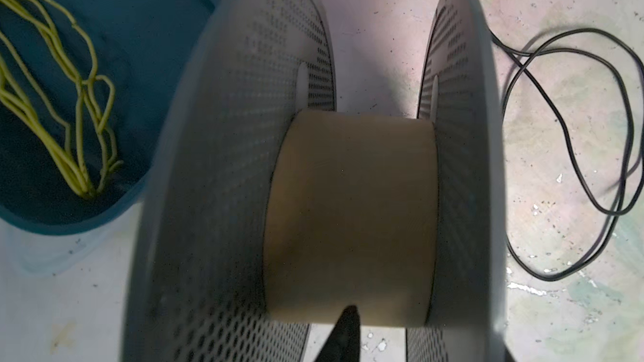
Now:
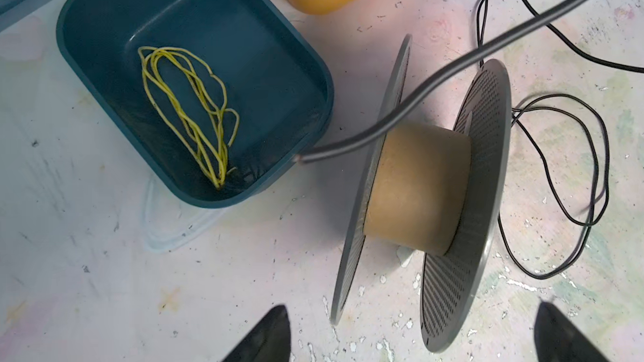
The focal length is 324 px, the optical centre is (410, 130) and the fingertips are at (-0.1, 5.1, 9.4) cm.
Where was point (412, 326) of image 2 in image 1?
[386, 347]
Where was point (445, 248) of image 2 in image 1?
[424, 314]
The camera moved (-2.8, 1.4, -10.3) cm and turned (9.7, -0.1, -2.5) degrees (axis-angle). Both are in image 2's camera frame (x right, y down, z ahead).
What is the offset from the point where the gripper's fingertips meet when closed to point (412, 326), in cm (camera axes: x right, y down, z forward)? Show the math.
In image 1: (386, 347)
Lens distortion: small
Without the rotation = (386, 347) rotated by (-9.7, 0.1, 2.5) degrees = (371, 436)
Disparity in y = 436 - 326 = 110 px
Pixels from centre = 436 - 130 = 306 px
Depth = (focal length * move down - pixels from centre * move ahead) / disparity = (324 * 1.4 - 306 * (-10.3)) / 110 = (453.6 - (-3151.8)) / 110 = 3605.4 / 110 = 32.8 cm
Right of the camera: about 0.3 cm
Down from the camera: about 18.4 cm
Offset = (right, down, depth) - fingertips = (0.3, 18.4, 32.8) - (-0.1, 5.1, 9.4) = (0.4, 13.3, 23.4) cm
Between the fingers? no
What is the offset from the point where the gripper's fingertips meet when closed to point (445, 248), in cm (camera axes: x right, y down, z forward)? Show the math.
In image 1: (424, 314)
Lens distortion: small
Without the rotation = (424, 314) rotated by (-9.7, 0.1, 2.5) degrees = (416, 396)
Disparity in y = 396 - 248 = 148 px
Pixels from centre = 396 - 130 = 266 px
Depth = (focal length * move down - pixels from centre * move ahead) / disparity = (324 * 1.4 - 266 * (-10.3)) / 148 = (453.6 - (-2739.8)) / 148 = 3193.4 / 148 = 21.6 cm
Right of the camera: about 2.4 cm
Down from the camera: about 7.3 cm
Offset = (right, down, depth) - fingertips = (2.4, 7.3, 21.6) - (-0.1, 5.1, 9.4) = (2.5, 2.2, 12.2) cm
Between the fingers? no
